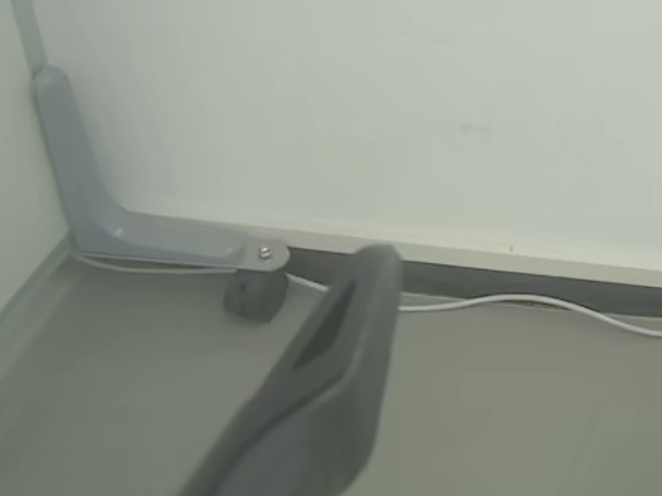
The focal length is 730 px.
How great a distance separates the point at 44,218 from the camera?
0.78 metres

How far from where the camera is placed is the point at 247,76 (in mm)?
716

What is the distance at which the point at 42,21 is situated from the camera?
723 millimetres

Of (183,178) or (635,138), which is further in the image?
(183,178)

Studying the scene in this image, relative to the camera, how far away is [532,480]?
2.035 feet

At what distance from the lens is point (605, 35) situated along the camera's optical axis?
58.9 centimetres

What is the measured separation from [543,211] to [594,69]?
16.6 centimetres

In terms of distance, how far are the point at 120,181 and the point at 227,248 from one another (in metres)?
0.13

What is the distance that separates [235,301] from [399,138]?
231 mm

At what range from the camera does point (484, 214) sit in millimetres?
746

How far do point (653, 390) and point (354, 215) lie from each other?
0.36 metres

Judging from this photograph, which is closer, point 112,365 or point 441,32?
point 441,32

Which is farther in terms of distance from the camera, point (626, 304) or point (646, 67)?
point (626, 304)

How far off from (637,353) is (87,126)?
59.3 centimetres

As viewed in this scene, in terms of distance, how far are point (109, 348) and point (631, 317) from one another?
0.53 m

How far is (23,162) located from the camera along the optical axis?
72.9 cm

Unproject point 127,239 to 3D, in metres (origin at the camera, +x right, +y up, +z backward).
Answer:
(-0.188, 0.010, -0.798)

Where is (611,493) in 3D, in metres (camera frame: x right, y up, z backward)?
(0.236, -0.215, -0.600)

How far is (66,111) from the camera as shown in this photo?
737 mm

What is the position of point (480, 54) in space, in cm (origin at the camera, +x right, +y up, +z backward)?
(12.9, 17.3, -63.6)

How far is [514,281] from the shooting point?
2.549 feet
